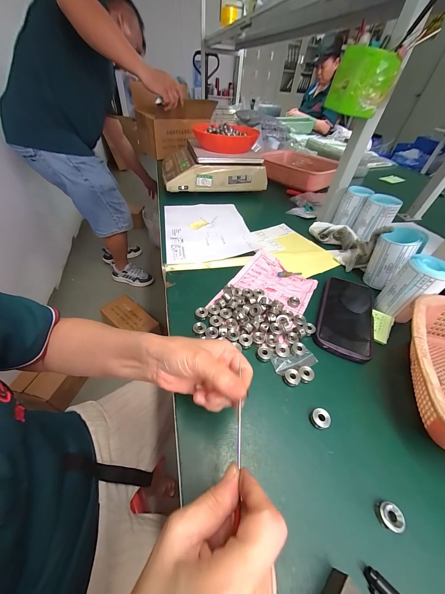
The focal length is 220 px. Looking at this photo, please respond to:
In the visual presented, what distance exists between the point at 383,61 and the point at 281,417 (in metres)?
0.56

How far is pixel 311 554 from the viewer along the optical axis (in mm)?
178

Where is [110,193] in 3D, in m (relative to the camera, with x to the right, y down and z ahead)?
(-0.493, -0.454, 0.947)

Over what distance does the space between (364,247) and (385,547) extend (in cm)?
39.9

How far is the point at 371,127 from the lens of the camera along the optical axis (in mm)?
427

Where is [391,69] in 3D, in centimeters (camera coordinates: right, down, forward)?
(27.5, -37.1, 35.4)

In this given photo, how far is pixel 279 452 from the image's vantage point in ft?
0.76

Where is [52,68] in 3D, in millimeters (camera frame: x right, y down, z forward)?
(-547, -736, 699)

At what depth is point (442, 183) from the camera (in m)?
0.57

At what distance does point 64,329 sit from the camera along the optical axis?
28.4 cm

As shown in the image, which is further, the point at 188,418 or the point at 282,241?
the point at 282,241

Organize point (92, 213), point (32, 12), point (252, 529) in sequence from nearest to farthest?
point (252, 529)
point (32, 12)
point (92, 213)

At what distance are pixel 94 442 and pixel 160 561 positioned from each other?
33.3 cm

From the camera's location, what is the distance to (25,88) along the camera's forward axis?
73.1 cm

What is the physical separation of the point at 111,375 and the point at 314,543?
25.1 cm

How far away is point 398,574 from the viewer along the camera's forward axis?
0.560 ft

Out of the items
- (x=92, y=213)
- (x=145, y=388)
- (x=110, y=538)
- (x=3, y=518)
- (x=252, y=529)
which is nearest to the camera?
(x=252, y=529)

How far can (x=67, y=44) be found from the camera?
0.65 meters

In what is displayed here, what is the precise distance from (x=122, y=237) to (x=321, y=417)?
1.51 metres

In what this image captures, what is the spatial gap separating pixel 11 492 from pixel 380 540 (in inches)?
12.33

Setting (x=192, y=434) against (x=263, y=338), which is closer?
(x=192, y=434)

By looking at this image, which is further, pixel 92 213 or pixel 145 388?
pixel 92 213

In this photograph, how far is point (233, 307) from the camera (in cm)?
34.3
